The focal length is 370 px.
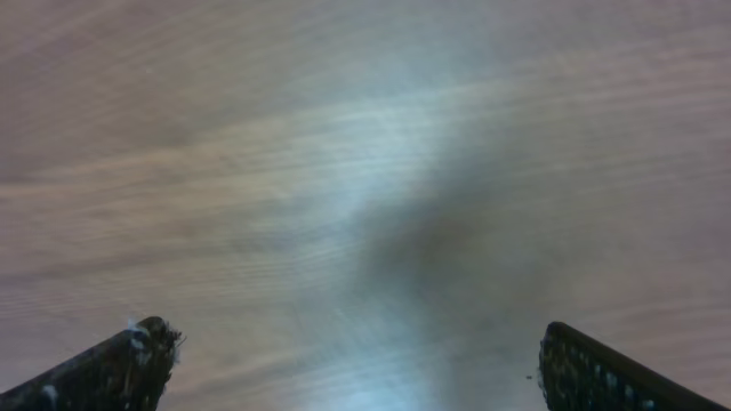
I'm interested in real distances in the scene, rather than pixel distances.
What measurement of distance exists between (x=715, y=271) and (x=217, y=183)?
329mm

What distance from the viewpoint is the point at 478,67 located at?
9.33 inches

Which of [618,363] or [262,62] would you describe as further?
[262,62]

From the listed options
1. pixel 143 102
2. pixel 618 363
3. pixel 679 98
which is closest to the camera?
pixel 618 363

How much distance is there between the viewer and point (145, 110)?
27.2 cm

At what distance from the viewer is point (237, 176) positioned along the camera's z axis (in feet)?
0.870

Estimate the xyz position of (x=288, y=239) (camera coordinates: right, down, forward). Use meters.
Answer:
(-0.052, 0.025, 0.263)

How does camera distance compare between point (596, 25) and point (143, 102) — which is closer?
point (596, 25)

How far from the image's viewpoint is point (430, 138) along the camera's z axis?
24.4 cm

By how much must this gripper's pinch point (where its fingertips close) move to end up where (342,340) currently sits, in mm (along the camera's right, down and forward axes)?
(-14, 62, 168)

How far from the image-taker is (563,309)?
0.785ft

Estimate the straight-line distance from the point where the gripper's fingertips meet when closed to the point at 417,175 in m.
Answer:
0.166

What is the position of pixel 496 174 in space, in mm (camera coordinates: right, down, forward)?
(87, -19, 240)

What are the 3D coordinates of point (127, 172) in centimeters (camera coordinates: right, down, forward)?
(-17.7, -2.3, 27.8)

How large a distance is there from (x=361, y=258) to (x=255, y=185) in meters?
0.091

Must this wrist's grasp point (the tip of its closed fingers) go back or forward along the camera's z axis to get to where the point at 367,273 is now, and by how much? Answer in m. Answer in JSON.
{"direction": "forward", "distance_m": 0.162}

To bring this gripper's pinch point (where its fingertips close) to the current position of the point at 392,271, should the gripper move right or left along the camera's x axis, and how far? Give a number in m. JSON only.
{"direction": "right", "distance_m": 0.021}

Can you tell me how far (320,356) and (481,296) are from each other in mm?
121

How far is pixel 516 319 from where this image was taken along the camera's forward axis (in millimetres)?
244

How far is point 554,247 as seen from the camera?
0.780 ft

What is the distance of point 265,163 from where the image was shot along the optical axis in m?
0.261

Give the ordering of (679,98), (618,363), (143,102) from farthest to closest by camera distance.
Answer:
(143,102) → (679,98) → (618,363)

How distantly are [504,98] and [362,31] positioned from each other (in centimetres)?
10.3

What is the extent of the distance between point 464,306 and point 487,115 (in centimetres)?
12.7

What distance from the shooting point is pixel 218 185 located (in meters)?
0.268

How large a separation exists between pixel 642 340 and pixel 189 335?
0.314 metres
